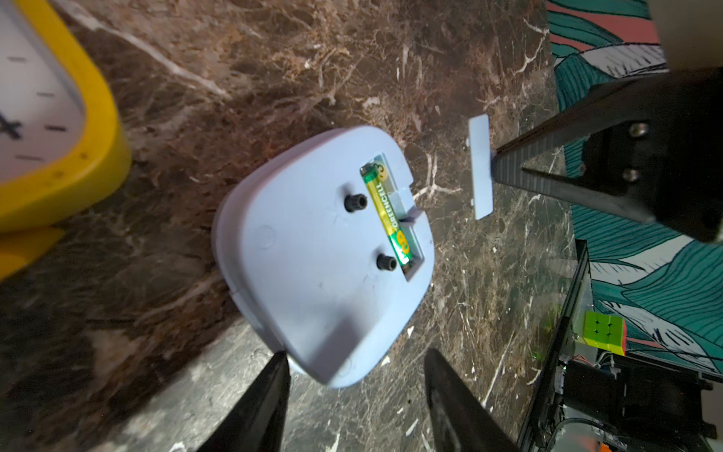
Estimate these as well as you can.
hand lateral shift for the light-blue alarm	Left by 0.018 meters
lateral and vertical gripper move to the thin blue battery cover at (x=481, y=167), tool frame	Right by 0.076 meters / up by 0.045 meters
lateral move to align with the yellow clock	Left by 0.058 meters
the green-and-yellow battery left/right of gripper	Right
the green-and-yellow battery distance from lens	0.119 meters
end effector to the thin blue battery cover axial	0.087 meters
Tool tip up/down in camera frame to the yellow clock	Up
